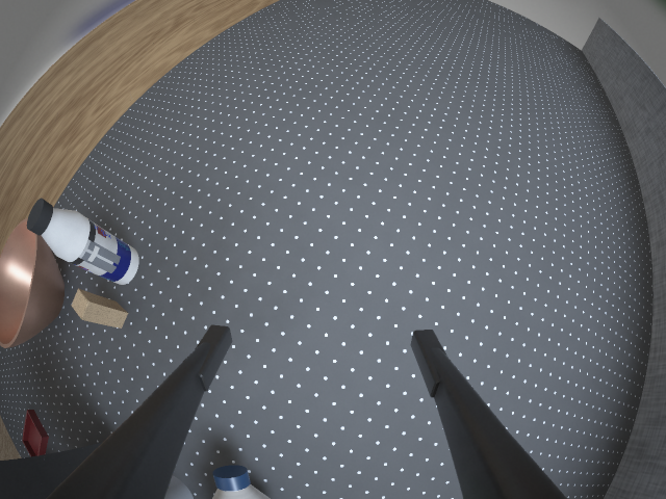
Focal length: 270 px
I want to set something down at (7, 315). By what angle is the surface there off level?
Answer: 62 degrees.
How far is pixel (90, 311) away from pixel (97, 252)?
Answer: 2.3 in.
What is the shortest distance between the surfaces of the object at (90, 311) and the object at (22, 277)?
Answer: 2.8 in.
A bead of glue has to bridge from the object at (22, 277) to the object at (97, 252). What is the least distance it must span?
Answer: 2.5 in.
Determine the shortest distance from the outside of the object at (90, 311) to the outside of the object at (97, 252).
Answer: 0.8 in.
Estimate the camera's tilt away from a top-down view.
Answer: 21 degrees.
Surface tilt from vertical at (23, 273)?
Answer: 34 degrees.
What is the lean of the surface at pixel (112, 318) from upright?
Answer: 0 degrees.
